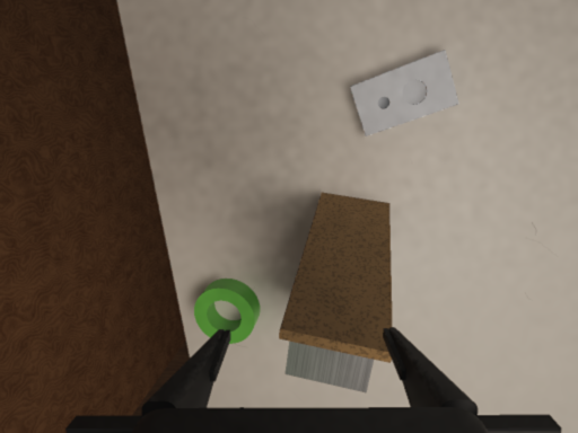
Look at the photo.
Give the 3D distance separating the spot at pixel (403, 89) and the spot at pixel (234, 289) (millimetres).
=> 208
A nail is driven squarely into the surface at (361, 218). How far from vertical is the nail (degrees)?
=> 78
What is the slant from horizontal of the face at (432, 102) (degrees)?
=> 0
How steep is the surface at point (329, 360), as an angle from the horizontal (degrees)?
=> 0
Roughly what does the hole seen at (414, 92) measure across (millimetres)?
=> 16
